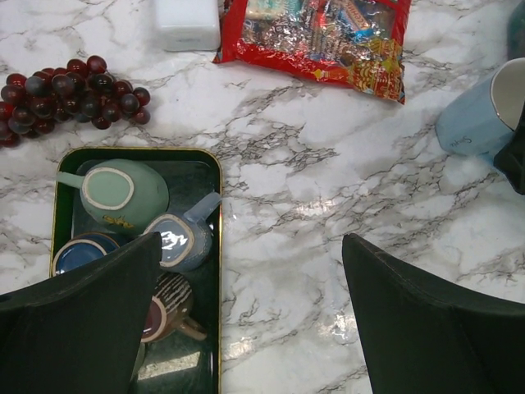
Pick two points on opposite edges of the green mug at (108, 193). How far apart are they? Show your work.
True size: about 7.5 cm
Edge pixels: (88, 213), (141, 163)
Size in pixels = sqrt((141 - 88)^2 + (213 - 163)^2) = 73 px
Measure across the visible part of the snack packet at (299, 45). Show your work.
True size: about 22.4 cm
Edge pixels: (223, 41), (401, 51)
Size in pixels = sqrt((401 - 223)^2 + (51 - 41)^2) = 178 px
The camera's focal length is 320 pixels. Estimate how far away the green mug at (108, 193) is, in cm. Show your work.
Depth = focal length * true size / size in pixels = 320 * 7.5 / 73 = 32.9 cm
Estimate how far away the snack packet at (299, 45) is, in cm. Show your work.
Depth = focal length * true size / size in pixels = 320 * 22.4 / 178 = 40.3 cm
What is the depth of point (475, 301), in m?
0.071
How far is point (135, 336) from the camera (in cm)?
12.0
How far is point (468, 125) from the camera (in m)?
0.351
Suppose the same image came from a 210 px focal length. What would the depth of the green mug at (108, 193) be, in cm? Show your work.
Depth = focal length * true size / size in pixels = 210 * 7.5 / 73 = 21.6 cm
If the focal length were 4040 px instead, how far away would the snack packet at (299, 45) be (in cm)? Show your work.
Depth = focal length * true size / size in pixels = 4040 * 22.4 / 178 = 508.4 cm
